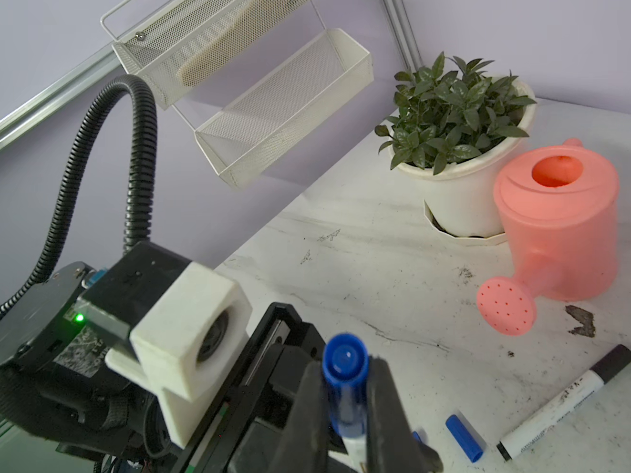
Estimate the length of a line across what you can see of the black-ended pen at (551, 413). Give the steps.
Real size: about 13.7 cm
Edges: (501, 454), (630, 350)
Size in pixels = sqrt((630 - 501)^2 + (454 - 350)^2) = 166 px
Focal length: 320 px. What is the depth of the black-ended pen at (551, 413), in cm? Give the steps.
Distance = focal length * real size / size in pixels = 320 * 13.7 / 166 = 26.4 cm
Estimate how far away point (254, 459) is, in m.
0.131
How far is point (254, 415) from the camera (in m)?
0.146
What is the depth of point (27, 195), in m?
0.545
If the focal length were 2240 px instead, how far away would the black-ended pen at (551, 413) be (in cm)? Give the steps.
Distance = focal length * real size / size in pixels = 2240 * 13.7 / 166 = 184.9 cm
